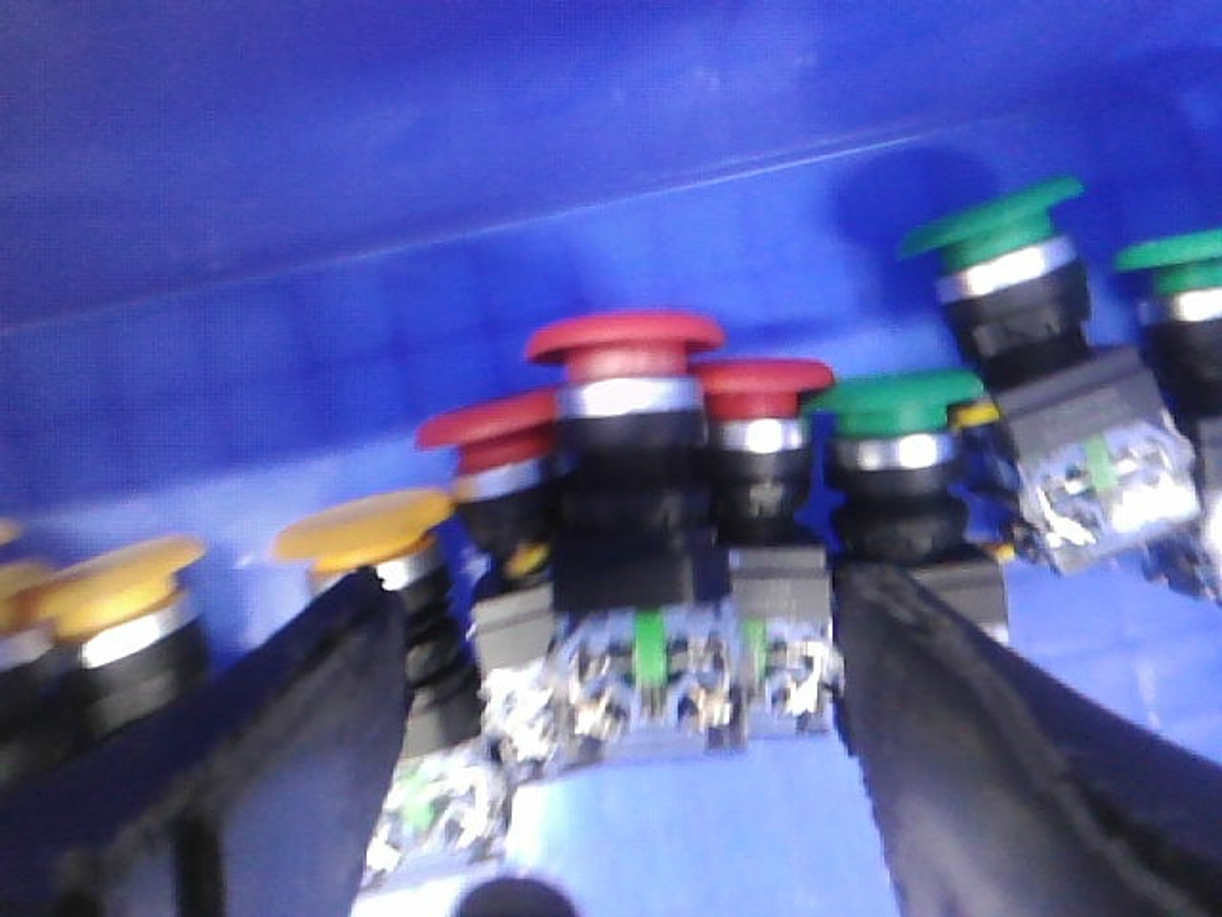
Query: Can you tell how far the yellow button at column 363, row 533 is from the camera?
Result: about 7.2 inches
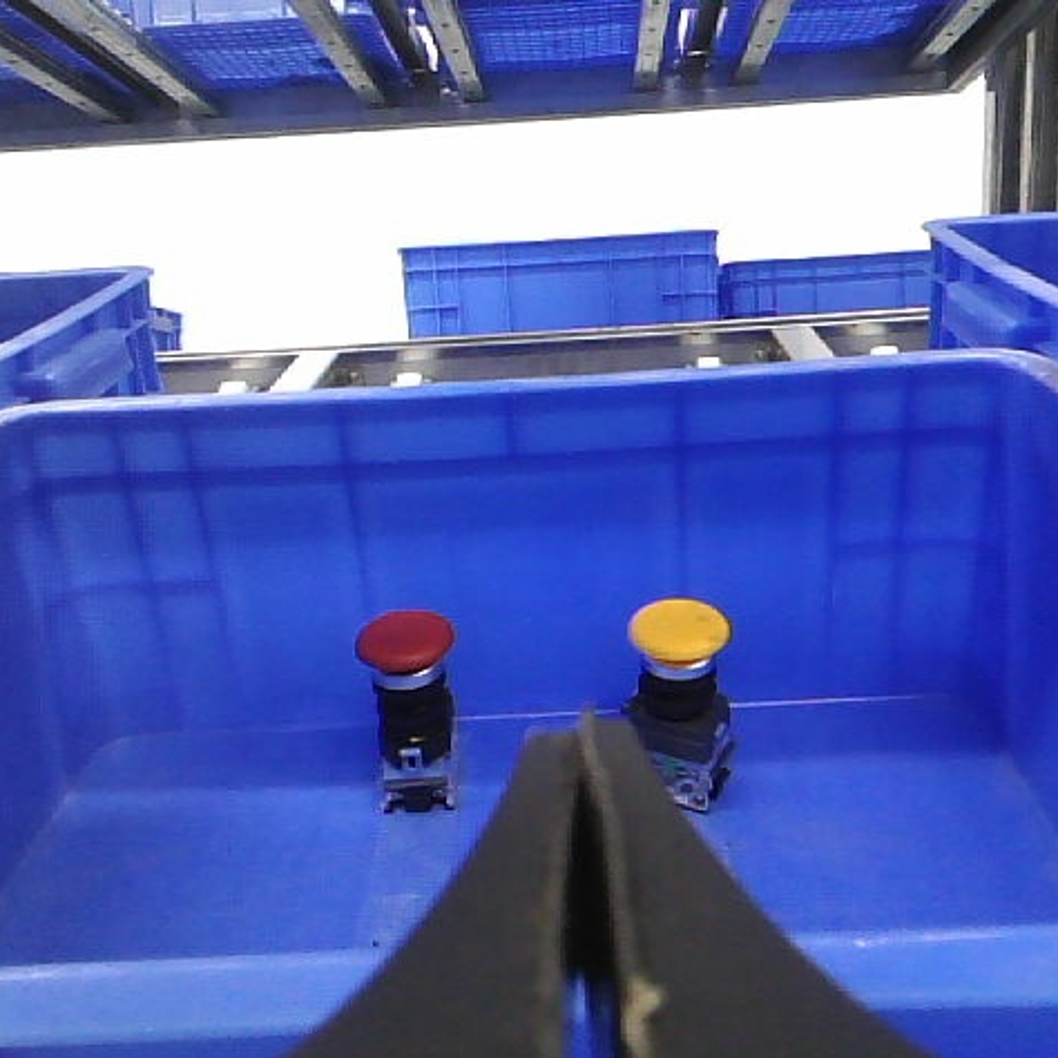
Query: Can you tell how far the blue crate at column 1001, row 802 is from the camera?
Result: about 17.3 inches
